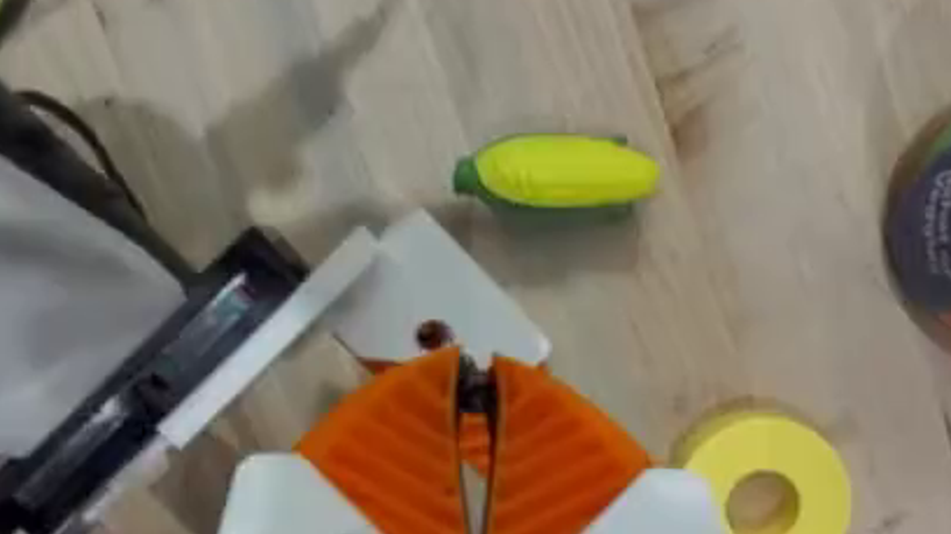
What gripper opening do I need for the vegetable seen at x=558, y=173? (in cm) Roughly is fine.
3

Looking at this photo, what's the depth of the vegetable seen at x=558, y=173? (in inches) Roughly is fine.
14

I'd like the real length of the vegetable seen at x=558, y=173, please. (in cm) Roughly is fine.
9

